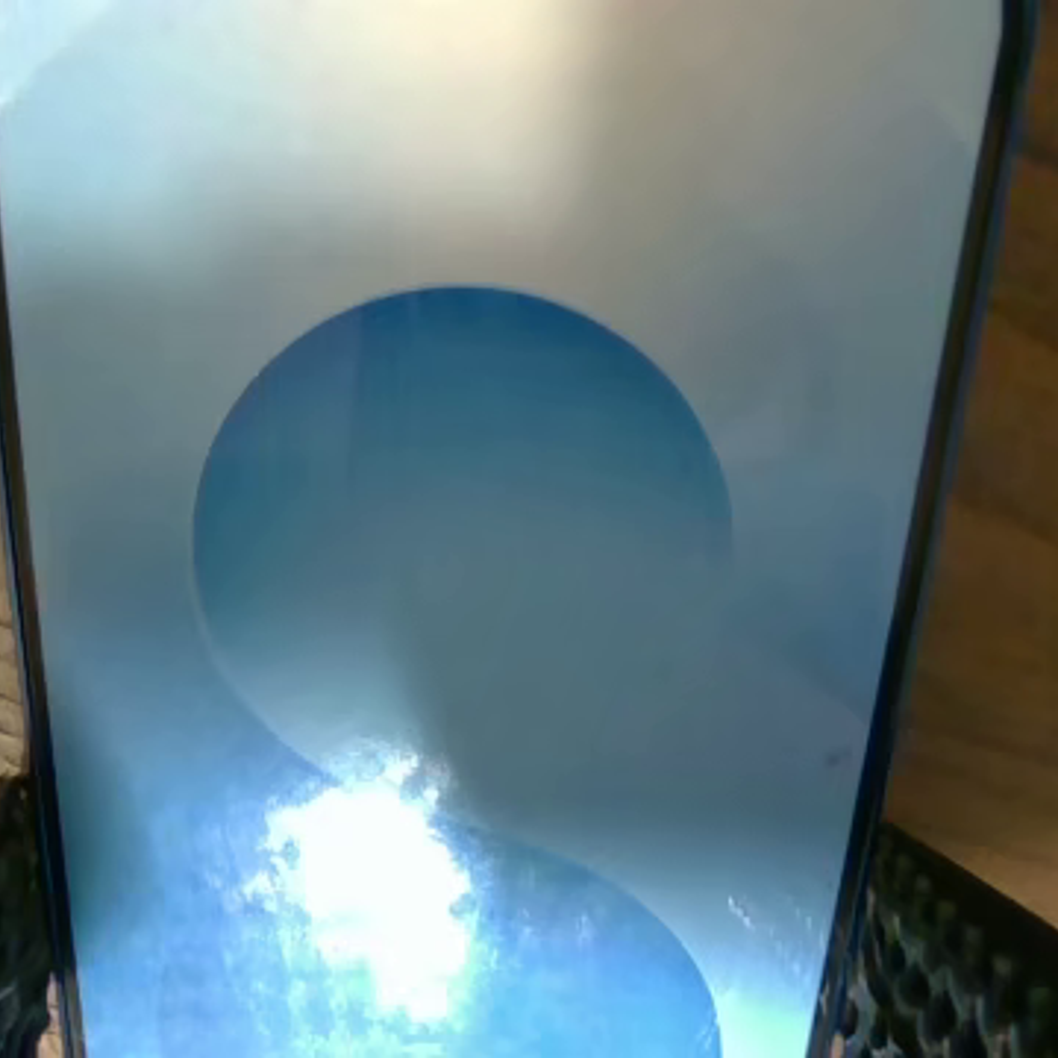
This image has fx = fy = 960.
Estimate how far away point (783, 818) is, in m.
0.083
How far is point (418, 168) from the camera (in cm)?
6.9
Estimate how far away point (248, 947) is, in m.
0.087
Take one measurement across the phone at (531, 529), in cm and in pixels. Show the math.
Actual size ≈ 7.6 cm
Endpoints: (7, 529), (933, 529)
Size in the image = 933 − 7 = 926 px
